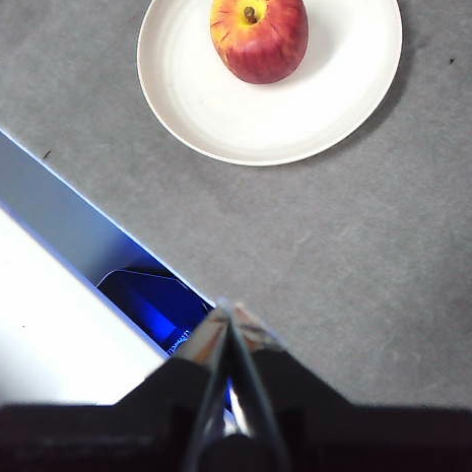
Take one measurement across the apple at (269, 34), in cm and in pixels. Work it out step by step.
Physical size ~ 6.7 cm
Edge pixels: (211, 34), (308, 34)
Size in pixels = 308 - 211 = 97 px
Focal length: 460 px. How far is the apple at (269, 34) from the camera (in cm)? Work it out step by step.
Distance from the camera = focal length * physical size / size in pixels = 460 * 6.7 / 97 = 31.8 cm
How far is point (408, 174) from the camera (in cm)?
33.2
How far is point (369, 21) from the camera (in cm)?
34.9
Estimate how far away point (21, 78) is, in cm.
40.7
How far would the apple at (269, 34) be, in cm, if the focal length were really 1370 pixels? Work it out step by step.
Distance from the camera = focal length * physical size / size in pixels = 1370 * 6.7 / 97 = 94.6 cm
